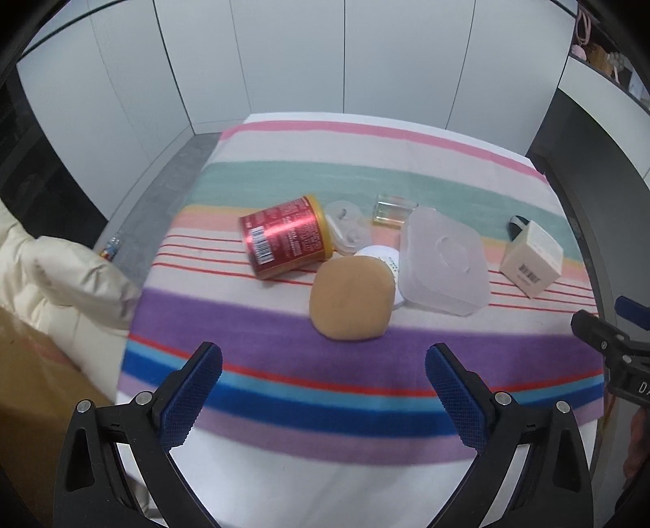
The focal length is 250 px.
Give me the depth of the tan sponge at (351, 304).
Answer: 6.9 inches.
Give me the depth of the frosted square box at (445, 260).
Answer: 7.3 inches.
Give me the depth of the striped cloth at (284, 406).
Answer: 6.6 inches.
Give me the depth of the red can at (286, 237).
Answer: 7.0 inches.
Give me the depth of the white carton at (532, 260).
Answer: 6.8 inches.
